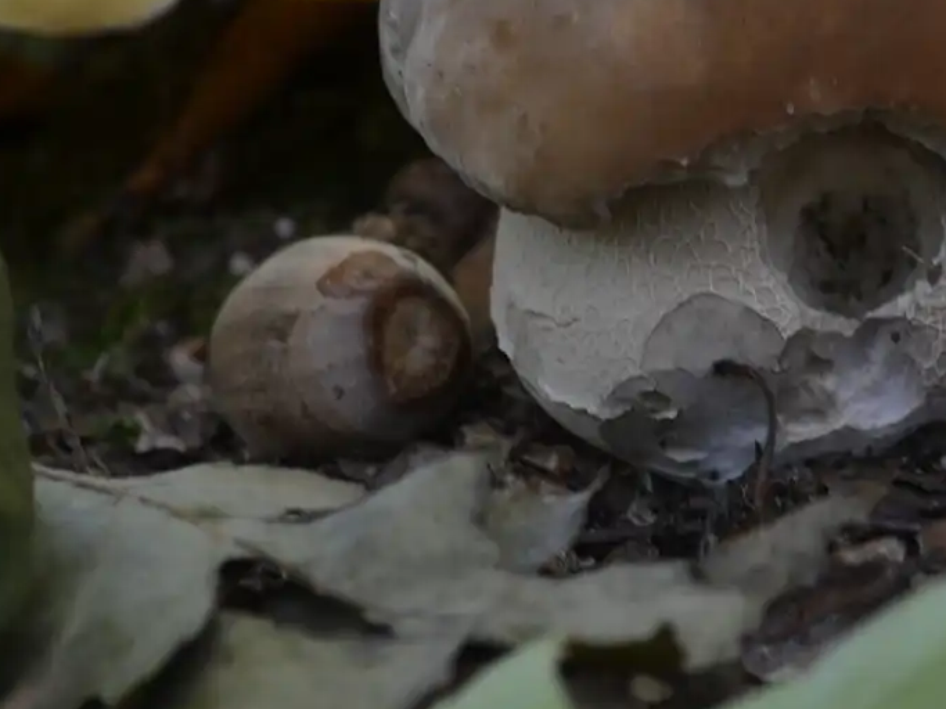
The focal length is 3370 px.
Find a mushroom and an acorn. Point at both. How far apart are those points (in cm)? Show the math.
Mushroom: at (797, 104), depth ~ 21.9 cm
Acorn: at (337, 351), depth ~ 24.3 cm
Gap across the image ~ 3.8 cm
Depth gap = 24.3 - 21.9 = 2.4 cm
Total distance = sqrt(gap across the image**2 + depth gap**2) = sqrt(3.8**2 + 2.4**2) = 4.5 cm
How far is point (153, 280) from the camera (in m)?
0.286
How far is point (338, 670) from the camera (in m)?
0.202
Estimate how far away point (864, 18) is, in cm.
22.0
